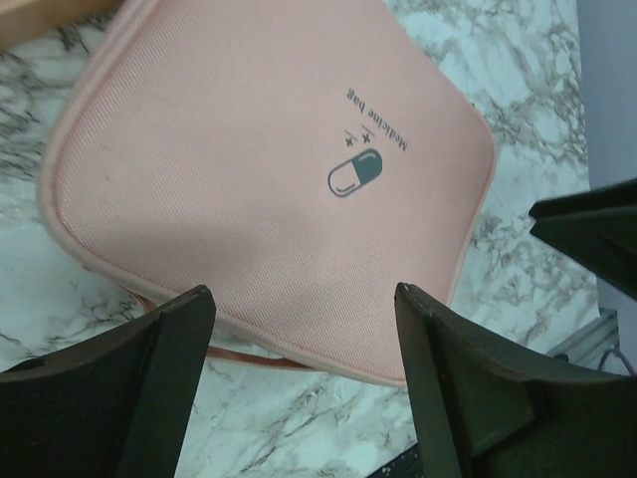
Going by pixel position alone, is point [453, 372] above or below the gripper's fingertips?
below
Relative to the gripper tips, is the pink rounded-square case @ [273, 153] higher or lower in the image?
higher
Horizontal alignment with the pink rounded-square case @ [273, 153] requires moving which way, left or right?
left
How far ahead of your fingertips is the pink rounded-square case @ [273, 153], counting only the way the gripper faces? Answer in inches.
3.0 in
